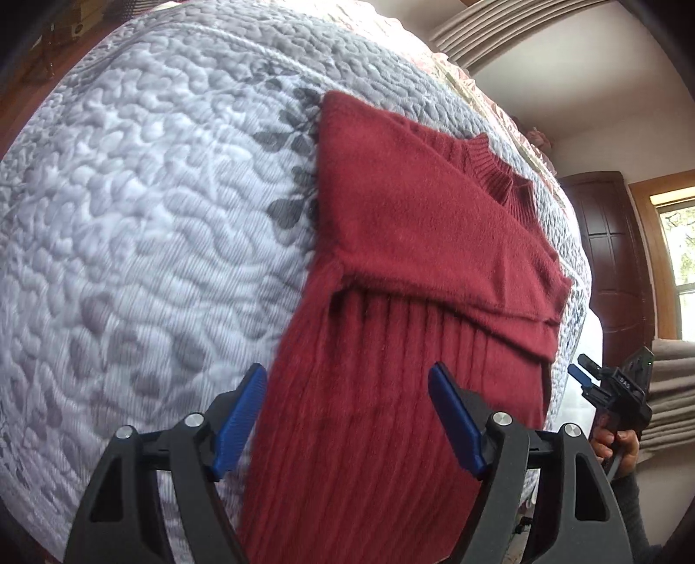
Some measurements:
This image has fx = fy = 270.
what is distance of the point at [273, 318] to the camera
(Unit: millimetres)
Depth: 153mm.

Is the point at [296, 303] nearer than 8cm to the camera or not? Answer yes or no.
no

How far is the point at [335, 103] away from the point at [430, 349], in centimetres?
The distance is about 23.3cm.

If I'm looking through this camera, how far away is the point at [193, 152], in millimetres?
The point at [193, 152] sits about 133mm away.

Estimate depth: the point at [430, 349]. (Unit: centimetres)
Estimated at 21.9cm.

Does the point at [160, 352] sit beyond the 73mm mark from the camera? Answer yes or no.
yes

